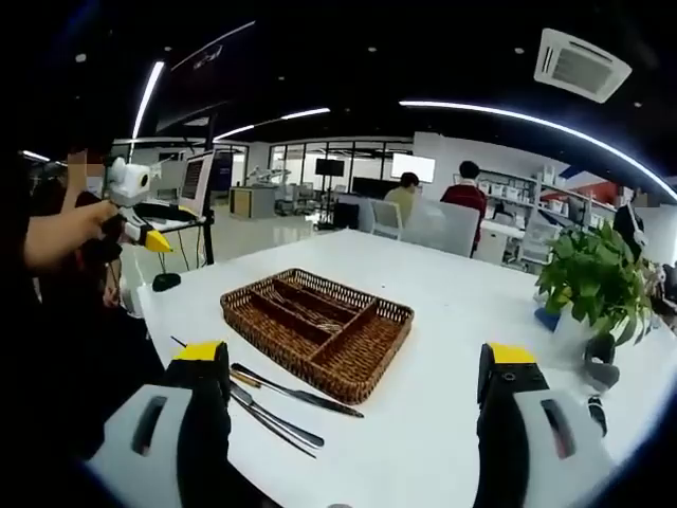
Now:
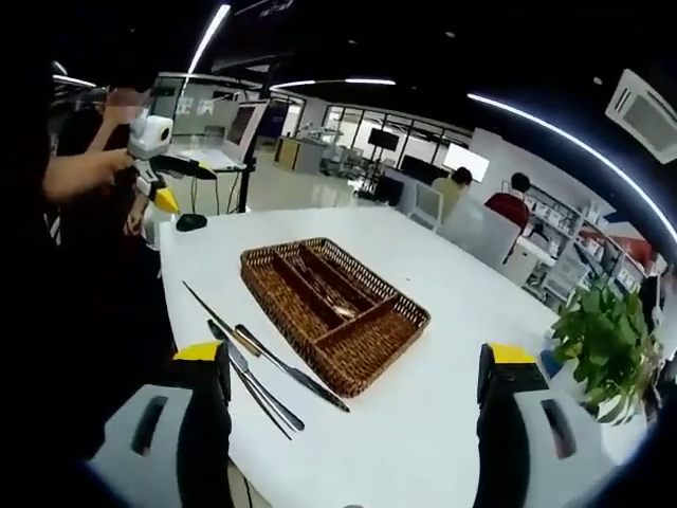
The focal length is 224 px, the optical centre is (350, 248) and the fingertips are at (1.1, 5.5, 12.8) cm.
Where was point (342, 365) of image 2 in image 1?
[342, 376]
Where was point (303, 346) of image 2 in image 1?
[299, 367]
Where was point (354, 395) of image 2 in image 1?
[362, 400]
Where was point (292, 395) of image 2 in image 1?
[304, 416]
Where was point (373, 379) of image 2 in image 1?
[376, 381]
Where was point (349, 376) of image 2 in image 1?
[351, 381]
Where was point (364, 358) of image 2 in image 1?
[361, 364]
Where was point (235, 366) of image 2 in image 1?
[240, 401]
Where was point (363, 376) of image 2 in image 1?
[364, 379]
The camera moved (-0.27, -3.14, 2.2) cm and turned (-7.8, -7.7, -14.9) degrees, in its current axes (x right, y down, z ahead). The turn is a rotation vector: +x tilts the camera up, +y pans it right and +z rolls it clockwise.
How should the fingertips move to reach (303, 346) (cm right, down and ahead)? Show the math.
Match in image 1: (299, 367)
Lens distortion: too large to triangulate
Depth ≈ 31.6 cm
Right of the camera ≈ -7.4 cm
Down from the camera ≈ 15.2 cm
Offset = (right, down, depth) - fingertips = (-7.4, 15.2, 31.6) - (1.1, 5.5, 12.8) = (-8.5, 9.7, 18.8) cm
Between the fingers? no
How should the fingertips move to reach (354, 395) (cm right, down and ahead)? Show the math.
Match in image 1: (362, 400)
Lens distortion: large, but it has little effect on this depth
Corrected for the turn = (362, 400) rotated by (7.8, 7.7, 14.9) degrees = (357, 362)
Parallax in y = 362 - 395 = -33 px
Pixels from centre = 362 - 248 = 114 px
Depth = (focal length * move down - pixels from centre * move ahead) / parallax = (224 * (-3.14) - 114 * 2.2) / (-33) = (-703.36 - 250.8) / (-33) = -954.16 / (-33) = 28.9 cm
Right of the camera ≈ 0.6 cm
Down from the camera ≈ 22.5 cm
Offset = (right, down, depth) - fingertips = (0.6, 22.5, 28.9) - (1.1, 5.5, 12.8) = (-0.5, 17.0, 16.1) cm
Between the fingers? no
